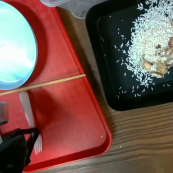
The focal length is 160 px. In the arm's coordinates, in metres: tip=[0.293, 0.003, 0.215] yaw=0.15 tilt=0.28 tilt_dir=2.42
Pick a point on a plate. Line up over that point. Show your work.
Plate: pixel (0, 44)
Going straight down, the gripper lands at: (122, 80)
Gap right in the image ≈ -0.272 m
Gap up in the image ≈ 0.072 m
Image right, in the arm's axes = (cos(yaw), sin(yaw)) = (cos(0.15), sin(0.15)) = (0.989, 0.149)
Image up, in the arm's axes = (-sin(yaw), cos(yaw)) = (-0.149, 0.989)
Move = gap right * image right + gap up * image up = -0.272 * (0.989, 0.149) + 0.072 * (-0.149, 0.989) = (-0.280, 0.031) m
Target = tip + move = (0.293, 0.003) + (-0.280, 0.031) = (0.013, 0.034) m
Distance to move = sqrt((-0.280)^2 + 0.031^2) = 0.282 m
Lined up to begin with (within 0.02 m)? 0.282 >= 0.02, so no
